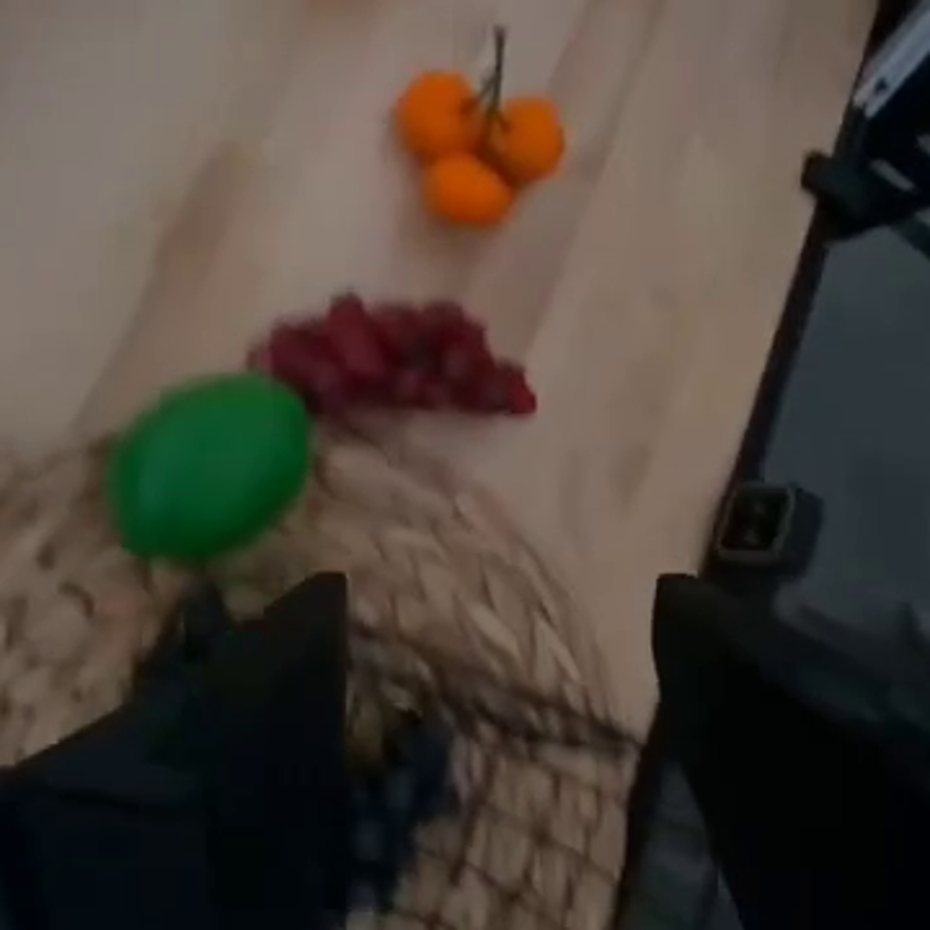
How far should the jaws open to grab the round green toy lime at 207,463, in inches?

roughly 2.9 in

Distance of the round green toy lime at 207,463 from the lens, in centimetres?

roughly 31.1 cm

